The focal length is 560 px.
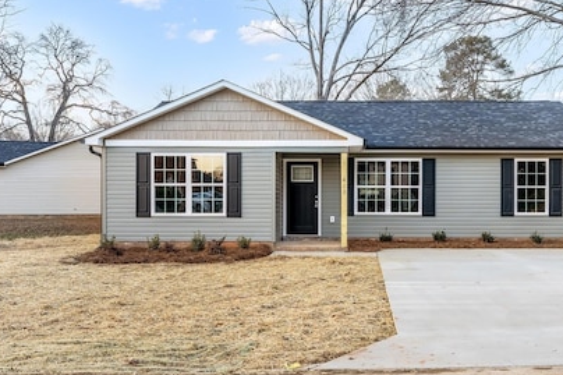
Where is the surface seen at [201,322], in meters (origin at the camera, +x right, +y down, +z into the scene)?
(-0.95, 1.62, 6.74)

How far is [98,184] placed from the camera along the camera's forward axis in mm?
25927

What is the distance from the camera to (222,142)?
13.8 meters

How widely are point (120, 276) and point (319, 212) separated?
6.62 metres

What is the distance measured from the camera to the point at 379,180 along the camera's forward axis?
615 inches

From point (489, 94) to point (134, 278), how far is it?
88.4 feet

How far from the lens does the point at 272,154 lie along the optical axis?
45.2ft

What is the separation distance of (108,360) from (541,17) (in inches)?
718

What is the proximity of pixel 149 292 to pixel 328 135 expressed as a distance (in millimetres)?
6405

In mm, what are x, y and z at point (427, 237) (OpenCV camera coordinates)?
(4093, 1408, 15285)

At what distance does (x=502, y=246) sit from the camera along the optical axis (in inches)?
565

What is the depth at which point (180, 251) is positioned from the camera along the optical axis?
13.4m

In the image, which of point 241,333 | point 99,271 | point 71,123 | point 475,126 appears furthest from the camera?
point 71,123

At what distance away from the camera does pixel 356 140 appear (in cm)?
1348

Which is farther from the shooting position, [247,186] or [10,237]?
[10,237]

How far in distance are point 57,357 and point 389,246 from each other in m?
10.5

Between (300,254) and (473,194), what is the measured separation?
5.48 m

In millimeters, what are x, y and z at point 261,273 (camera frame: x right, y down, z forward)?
(-365, 1619, 10448)

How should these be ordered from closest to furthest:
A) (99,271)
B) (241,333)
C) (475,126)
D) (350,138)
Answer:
(241,333) → (99,271) → (350,138) → (475,126)

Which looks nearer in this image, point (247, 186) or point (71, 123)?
point (247, 186)

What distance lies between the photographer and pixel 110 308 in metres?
7.71

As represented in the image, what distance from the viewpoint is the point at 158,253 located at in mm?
13288
